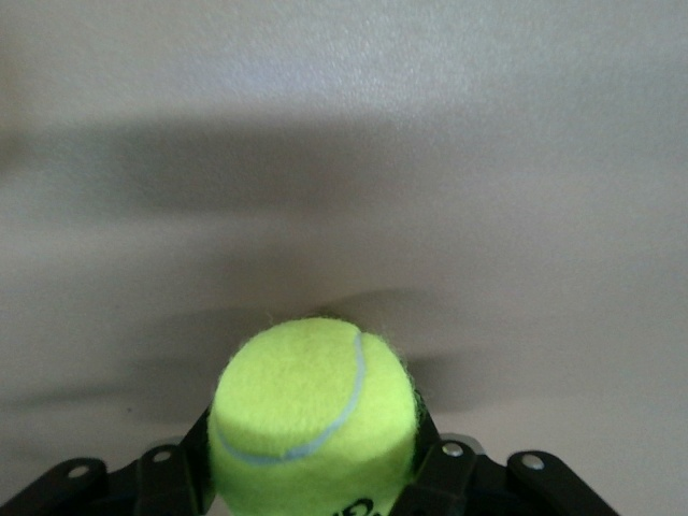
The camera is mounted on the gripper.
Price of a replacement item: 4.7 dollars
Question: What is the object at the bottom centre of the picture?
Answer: A tennis ball

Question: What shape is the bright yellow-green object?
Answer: Round, like a sphere

Question: camera to the fuzzy yellow-green tennis ball at <314, 430> distance pls
Measure in cm. Roughly is fine. Reply in plain English.
Answer: Close to 11 centimeters.

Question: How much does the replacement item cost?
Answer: 4.7 dollars

Question: The point at <244, 314> is how far from the camera (cm)? Roughly is fine. Reply in plain English.
Answer: The depth is 15 centimeters.

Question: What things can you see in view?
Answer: I can see a yellow-green tennis ball, black gripper fingers and a plain greyish surface.

Question: How far away from the viewer does the point at <299, 400> sit (cm)? Roughly is fine. Reply in plain English.
Answer: 11 centimeters from the camera.

Question: i need the depth for the point at <340, 181>
Measure in cm. Roughly is fine. Reply in plain English.
Answer: Maybe 14 centimeters.

